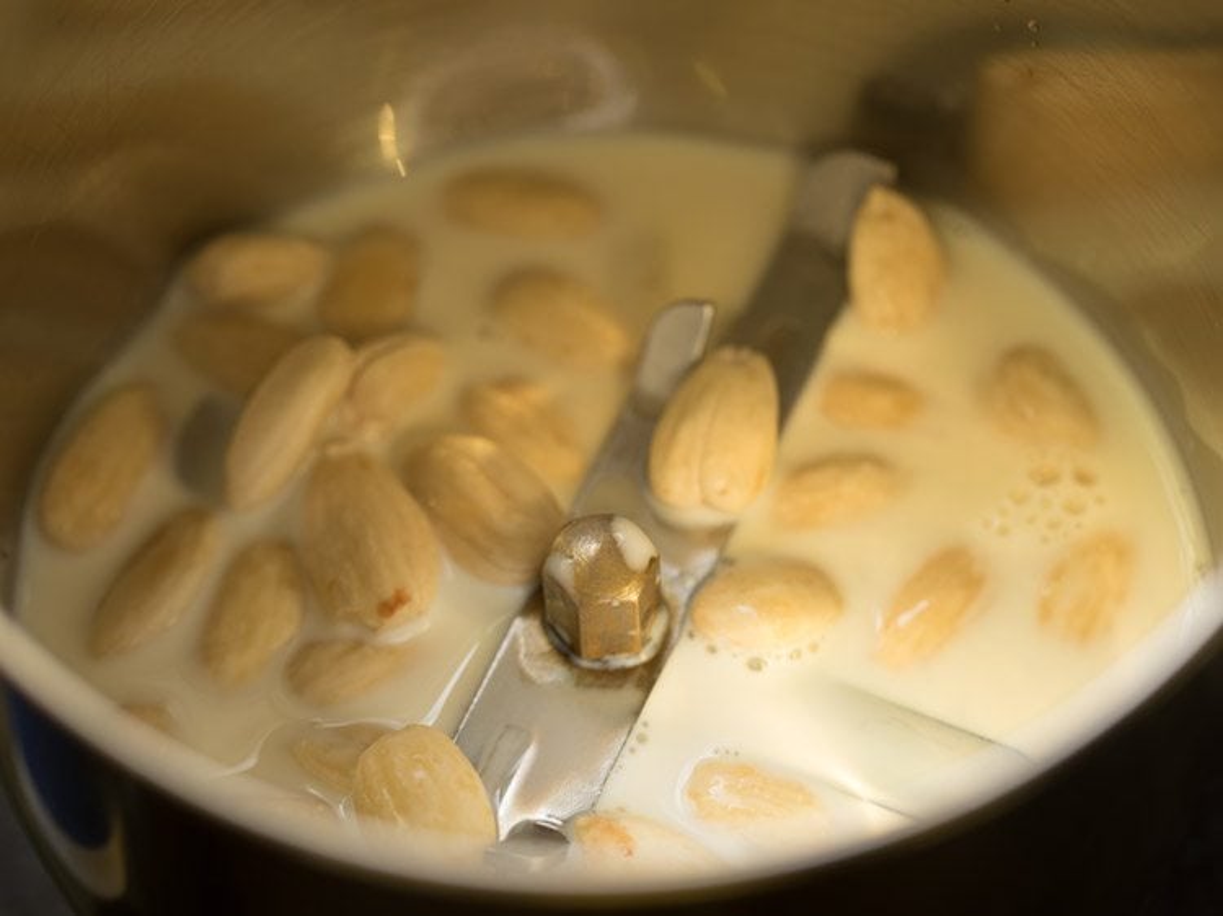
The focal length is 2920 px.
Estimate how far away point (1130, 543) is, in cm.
34.8
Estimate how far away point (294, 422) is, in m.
0.350
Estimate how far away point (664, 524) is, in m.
0.346
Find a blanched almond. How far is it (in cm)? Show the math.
Position in the image: (367, 543)
Edges: (333, 457), (400, 623)
Apparent size = √((400 − 333)² + (623 − 457)²) = 179 px
True size ≈ 2.1 cm
Distance = focal length × true size ÷ apparent size = 2920 × 2.1 ÷ 179 = 34.3 cm
